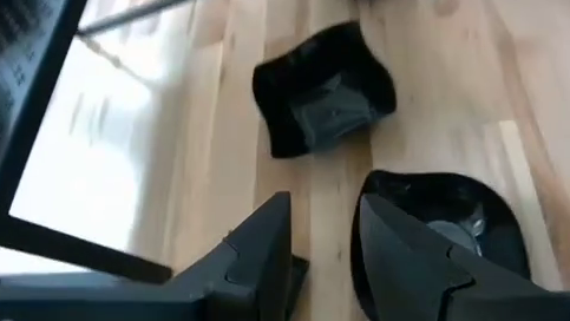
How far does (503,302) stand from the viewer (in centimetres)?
4.7

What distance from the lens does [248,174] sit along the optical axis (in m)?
0.294

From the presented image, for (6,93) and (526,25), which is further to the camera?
(526,25)

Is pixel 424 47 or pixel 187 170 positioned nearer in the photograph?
pixel 424 47

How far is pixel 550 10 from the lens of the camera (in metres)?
0.250

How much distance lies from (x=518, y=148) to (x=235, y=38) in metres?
0.260

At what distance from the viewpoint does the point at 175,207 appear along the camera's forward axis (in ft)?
1.015

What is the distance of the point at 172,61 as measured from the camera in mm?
388

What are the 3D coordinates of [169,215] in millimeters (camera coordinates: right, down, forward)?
(-92, 43, 308)

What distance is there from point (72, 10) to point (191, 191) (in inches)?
5.92

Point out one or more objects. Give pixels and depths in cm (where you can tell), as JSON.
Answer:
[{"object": "round plate", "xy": [443, 225]}, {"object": "wavy square plate", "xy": [322, 109], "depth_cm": 29.0}]

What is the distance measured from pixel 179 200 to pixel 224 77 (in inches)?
4.65

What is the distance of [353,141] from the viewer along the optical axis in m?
0.270

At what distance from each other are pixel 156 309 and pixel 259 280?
0.090 ft

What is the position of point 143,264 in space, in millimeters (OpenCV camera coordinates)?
(-93, 69, 256)

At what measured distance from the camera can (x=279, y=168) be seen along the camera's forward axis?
0.938 feet

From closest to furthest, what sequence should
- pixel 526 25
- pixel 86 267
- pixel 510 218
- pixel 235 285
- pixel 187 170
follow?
1. pixel 235 285
2. pixel 510 218
3. pixel 86 267
4. pixel 526 25
5. pixel 187 170

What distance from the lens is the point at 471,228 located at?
205mm
